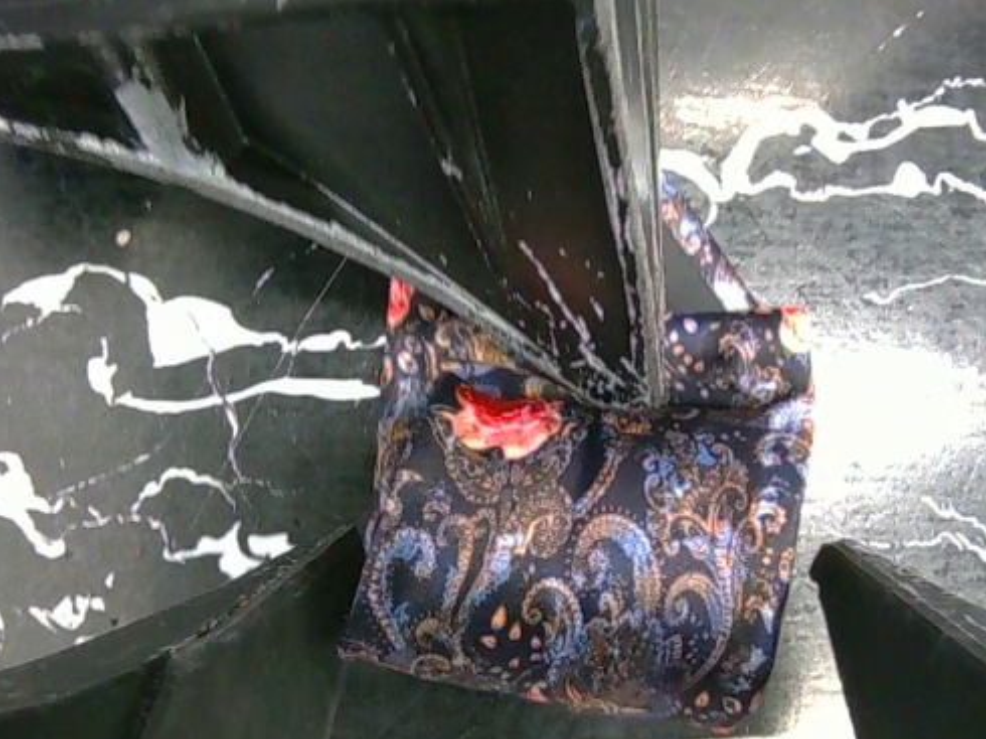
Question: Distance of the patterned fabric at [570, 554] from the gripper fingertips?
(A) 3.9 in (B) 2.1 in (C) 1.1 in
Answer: (C)

